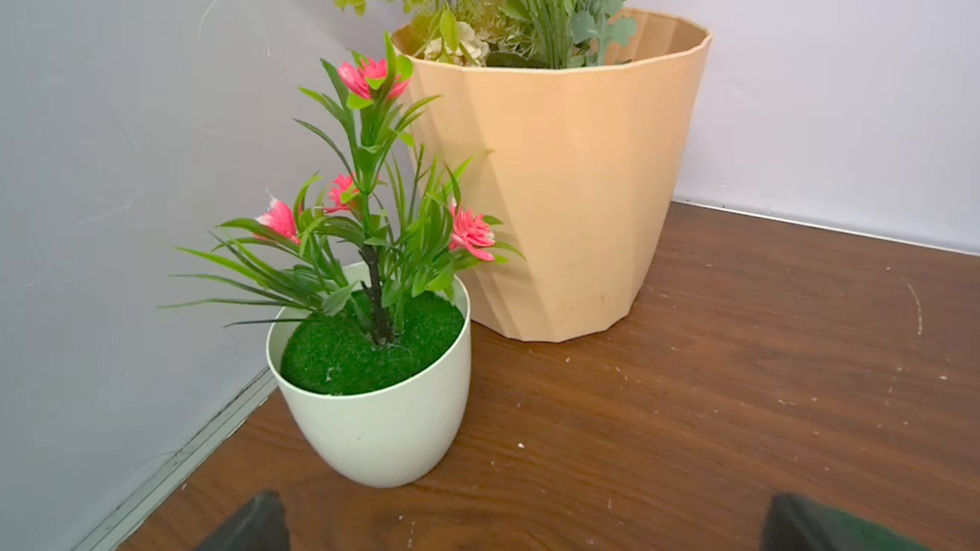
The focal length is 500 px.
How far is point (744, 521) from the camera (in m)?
0.247
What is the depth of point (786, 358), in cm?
33.5
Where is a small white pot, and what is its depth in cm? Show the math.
Pixel: (382, 434)
Endpoints: (292, 416), (469, 370)
Size in pixels = √((469 - 292)² + (416 - 370)²) = 183 px
Physical size ≈ 8.3 cm
Depth = focal length · physical size / size in pixels = 500 · 8.3 / 183 = 22.7 cm
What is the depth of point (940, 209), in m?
0.445
